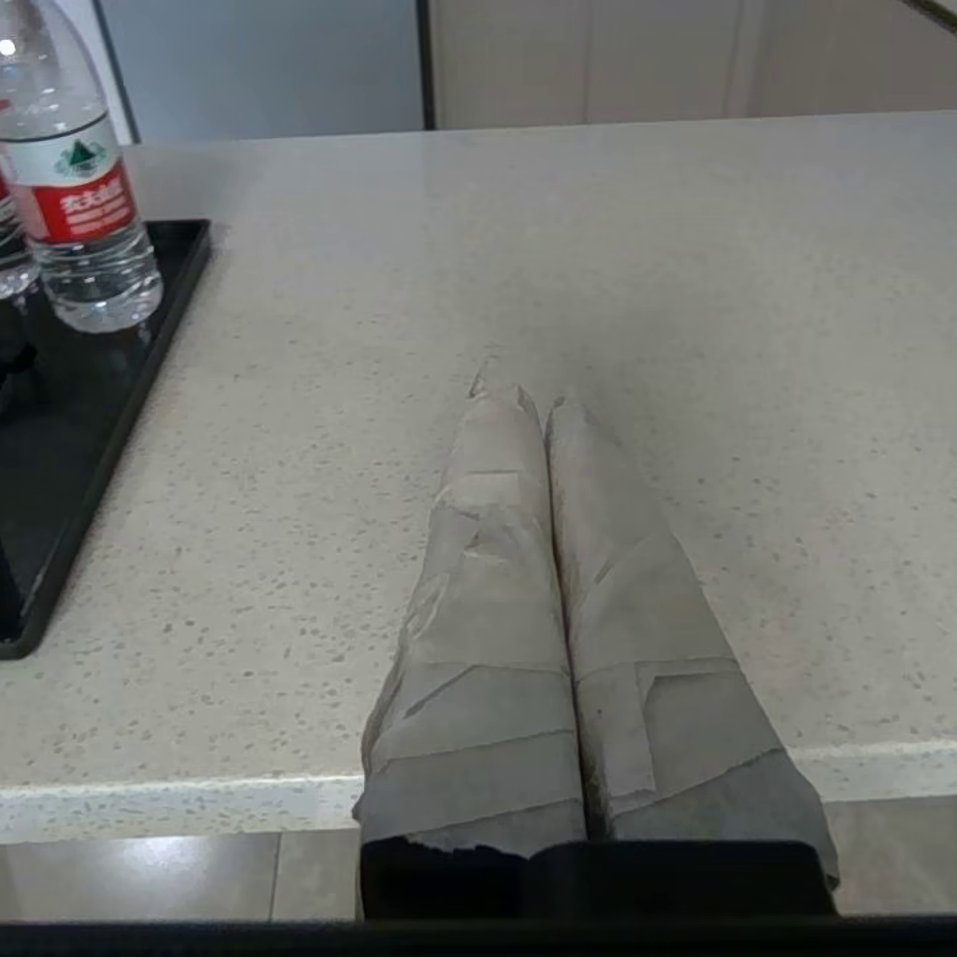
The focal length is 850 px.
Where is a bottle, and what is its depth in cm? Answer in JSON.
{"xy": [23, 51], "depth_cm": 40.7}
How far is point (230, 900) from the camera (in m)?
1.087
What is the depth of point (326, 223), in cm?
57.3
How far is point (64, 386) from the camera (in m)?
0.458
